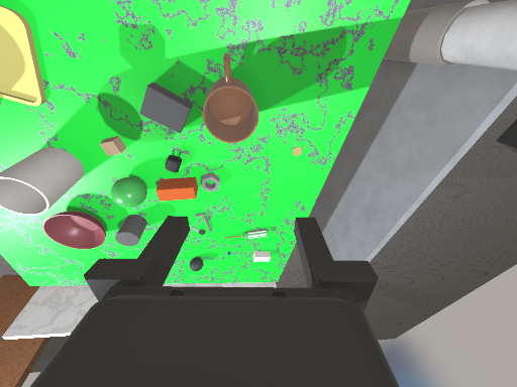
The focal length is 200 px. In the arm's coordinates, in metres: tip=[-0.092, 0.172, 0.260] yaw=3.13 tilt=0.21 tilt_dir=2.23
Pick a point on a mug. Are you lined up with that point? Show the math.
Mug: at (230, 108)
Spot straight below the gripper: (231, 98)
Gap right in the image ≈ -0.004 m
Gap up in the image ≈ -0.017 m
Image right, in the arm's axes = (cos(yaw), sin(yaw)) = (cos(3.13), sin(3.13)) = (-1.000, 0.012)
Image up, in the arm's axes = (-sin(yaw), cos(yaw)) = (-0.012, -1.000)
Move = gap right · image right + gap up · image up = -0.004 · (-1.000, 0.012) + (-0.017) · (-0.012, -1.000) = (0.004, 0.017) m
New position = tip + move = (-0.092, 0.172) + (0.004, 0.017) = (-0.088, 0.189) m
Length of the move = √(0.004² + 0.017²) = 0.017 m
Lined up (within 0.02 m)? 0.017 < 0.02, so yes
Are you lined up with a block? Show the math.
Block: at (166, 107)
Spot straight below the gripper: (231, 98)
Gap right in the image ≈ -0.112 m
Gap up in the image ≈ -0.004 m
Image right, in the arm's axes = (cos(yaw), sin(yaw)) = (cos(3.13), sin(3.13)) = (-1.000, 0.012)
Image up, in the arm's axes = (-sin(yaw), cos(yaw)) = (-0.012, -1.000)
Move = gap right · image right + gap up · image up = -0.112 · (-1.000, 0.012) + (-0.004) · (-0.012, -1.000) = (0.112, 0.003) m
New position = tip + move = (-0.092, 0.172) + (0.112, 0.003) = (0.020, 0.175) m
Length of the move = √(0.112² + 0.003²) = 0.112 m
Lined up (within 0.02 m)? 0.112 ≥ 0.02, so no
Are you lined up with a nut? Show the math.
Nut: at (209, 185)
Spot straight below the gripper: (231, 98)
Gap right in the image ≈ -0.069 m
Gap up in the image ≈ -0.190 m
Image right, in the arm's axes = (cos(yaw), sin(yaw)) = (cos(3.13), sin(3.13)) = (-1.000, 0.012)
Image up, in the arm's axes = (-sin(yaw), cos(yaw)) = (-0.012, -1.000)
Move = gap right · image right + gap up · image up = -0.069 · (-1.000, 0.012) + (-0.190) · (-0.012, -1.000) = (0.071, 0.189) m
New position = tip + move = (-0.092, 0.172) + (0.071, 0.189) = (-0.021, 0.361) m
Length of the move = √(0.071² + 0.189²) = 0.202 m
Lined up (within 0.02 m)? 0.202 ≥ 0.02, so no
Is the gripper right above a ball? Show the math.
Ball: at (128, 192)
Spot straight below the gripper: (231, 98)
Gap right in the image ≈ -0.222 m
Gap up in the image ≈ -0.160 m
Image right, in the arm's axes = (cos(yaw), sin(yaw)) = (cos(3.13), sin(3.13)) = (-1.000, 0.012)
Image up, in the arm's axes = (-sin(yaw), cos(yaw)) = (-0.012, -1.000)
Move = gap right · image right + gap up · image up = -0.222 · (-1.000, 0.012) + (-0.160) · (-0.012, -1.000) = (0.224, 0.157) m
New position = tip + move = (-0.092, 0.172) + (0.224, 0.157) = (0.132, 0.329) m
Length of the move = √(0.224² + 0.157²) = 0.274 m
Lined up (within 0.02 m)? 0.274 ≥ 0.02, so no
